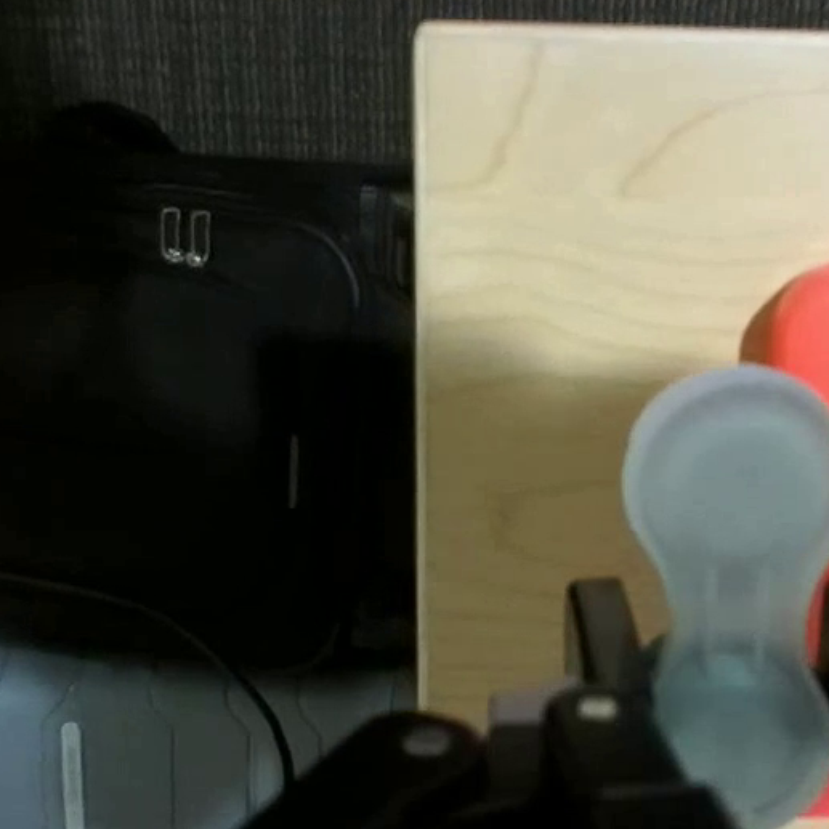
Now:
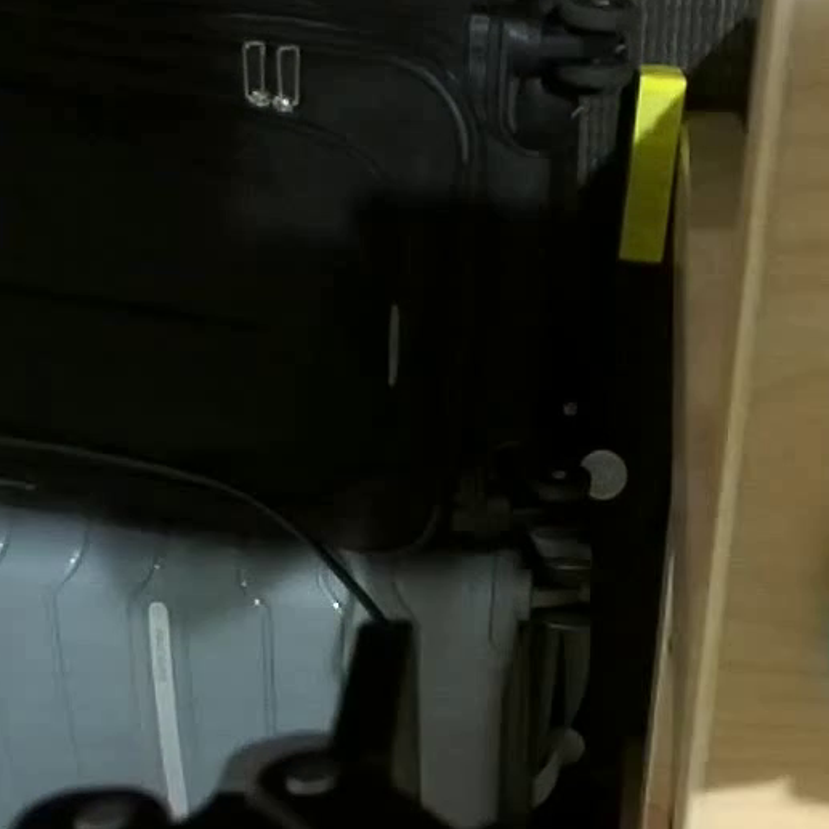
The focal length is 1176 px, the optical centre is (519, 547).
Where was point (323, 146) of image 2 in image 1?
[228, 296]
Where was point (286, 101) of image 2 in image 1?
[197, 258]
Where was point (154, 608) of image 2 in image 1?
[67, 729]
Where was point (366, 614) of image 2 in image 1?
[271, 735]
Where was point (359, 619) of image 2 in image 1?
[265, 739]
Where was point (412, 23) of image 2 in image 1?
[310, 194]
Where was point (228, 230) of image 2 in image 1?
[144, 370]
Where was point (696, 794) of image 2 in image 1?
hidden
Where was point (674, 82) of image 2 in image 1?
hidden
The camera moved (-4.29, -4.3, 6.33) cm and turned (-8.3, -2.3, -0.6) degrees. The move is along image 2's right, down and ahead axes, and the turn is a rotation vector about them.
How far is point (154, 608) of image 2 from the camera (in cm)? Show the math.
Same point in image 1: (67, 729)
Lens distortion: small
Without the rotation = (67, 729) rotated by (8.3, 2.3, 0.6) degrees = (124, 551)
Shift in y = 551 − 608 = -57 px
Pixels from centre = 551 − 547 = 4 px
Depth = (focal length × move down − pixels from centre × move ahead) / shift = (1176 × (-4.3) − 4 × 6.33) / (-57) = (-5056.8 − 25.32) / (-57) = -5082.12 / (-57) = 89.2 cm
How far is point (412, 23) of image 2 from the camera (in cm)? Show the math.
Same point in image 1: (310, 194)
Lens distortion: small
Without the rotation = (310, 194) rotated by (8.3, 2.3, 0.6) degrees = (353, -1)
Shift in x = 353 − 412 = -59 px
Pixels from centre = 353 − 519 = -166 px
Depth = (focal length × move right − pixels from centre × move ahead) / shift = (1176 × (-4.29) − (-166) × 6.33) / (-59) = (-5045.04 − (-1050.78)) / (-59) = -3994.26 / (-59) = 67.7 cm
